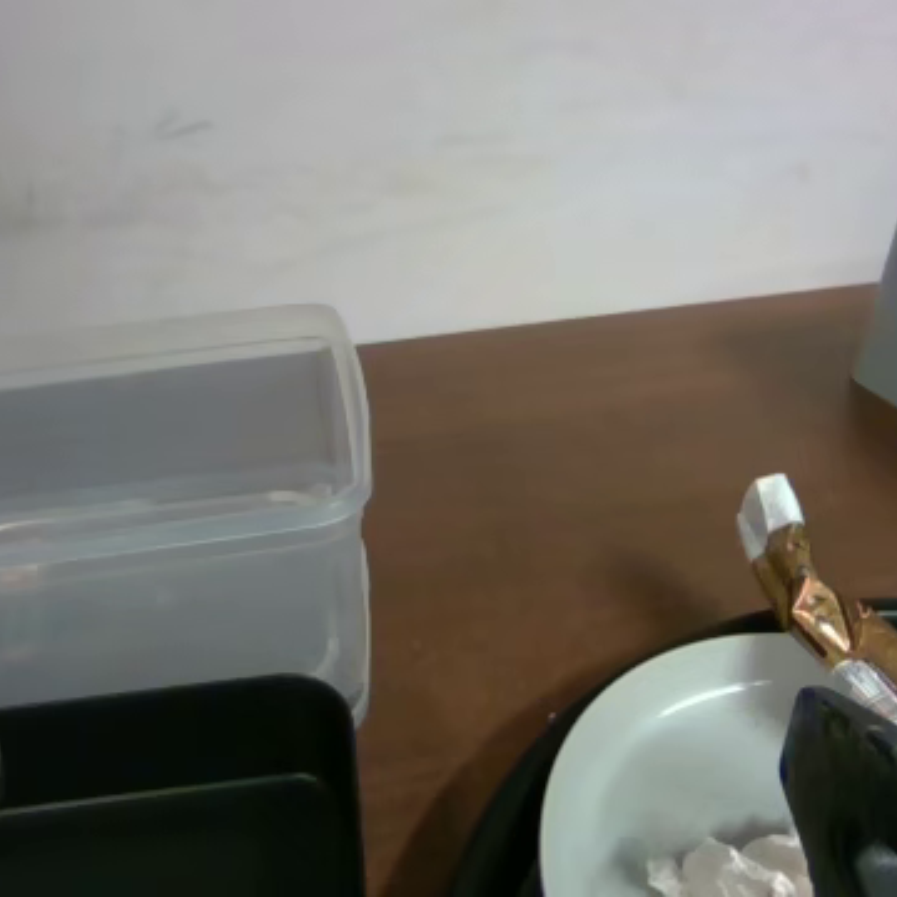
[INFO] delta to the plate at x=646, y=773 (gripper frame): right 84 millimeters, down 145 millimeters, forward 125 millimeters
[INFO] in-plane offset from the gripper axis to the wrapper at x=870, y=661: right 162 millimeters, down 113 millimeters
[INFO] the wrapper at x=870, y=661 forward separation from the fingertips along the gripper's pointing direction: 145 millimeters
